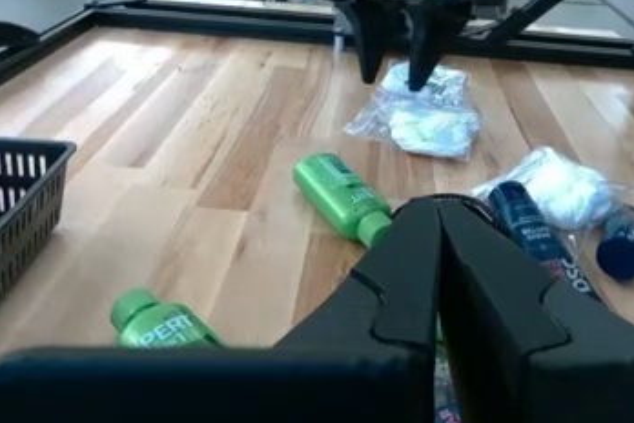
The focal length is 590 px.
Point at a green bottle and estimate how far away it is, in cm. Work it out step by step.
Location: (357, 210)
Edge pixels: (324, 215), (358, 178)
Size in pixels = √((358 - 324)² + (215 - 178)²) = 50 px
Physical size ≈ 3.3 cm
Depth = focal length × physical size / size in pixels = 590 × 3.3 / 50 = 38.9 cm
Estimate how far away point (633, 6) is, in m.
3.003
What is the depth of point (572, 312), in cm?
6.5
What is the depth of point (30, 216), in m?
0.327
